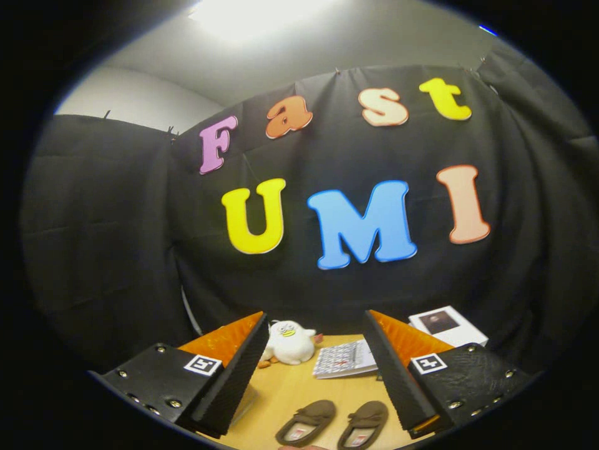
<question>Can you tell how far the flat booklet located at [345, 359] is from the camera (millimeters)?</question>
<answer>About 483 millimeters</answer>
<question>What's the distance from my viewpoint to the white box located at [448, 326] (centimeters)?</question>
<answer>About 39.2 centimeters</answer>
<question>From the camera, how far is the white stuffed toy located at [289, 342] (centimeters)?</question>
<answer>About 57.2 centimeters</answer>
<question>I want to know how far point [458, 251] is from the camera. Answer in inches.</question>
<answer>About 21.7 inches</answer>
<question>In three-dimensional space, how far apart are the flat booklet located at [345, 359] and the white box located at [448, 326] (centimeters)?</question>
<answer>About 32.9 centimeters</answer>
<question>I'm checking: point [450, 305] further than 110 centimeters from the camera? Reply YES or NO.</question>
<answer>NO</answer>
